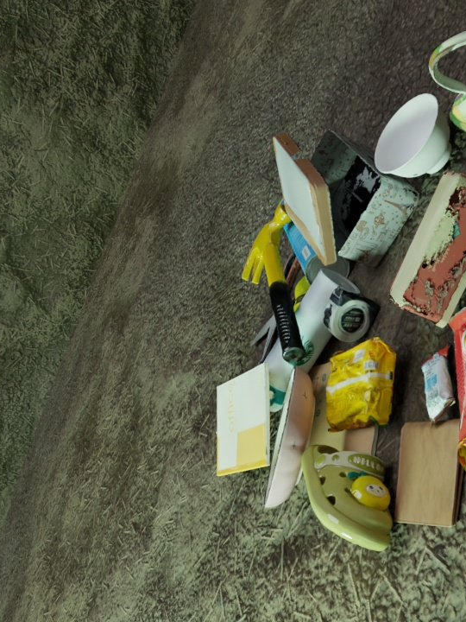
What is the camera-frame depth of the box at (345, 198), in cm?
111.3
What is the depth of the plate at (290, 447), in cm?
107.0
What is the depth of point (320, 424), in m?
1.080
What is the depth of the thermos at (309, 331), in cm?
115.8
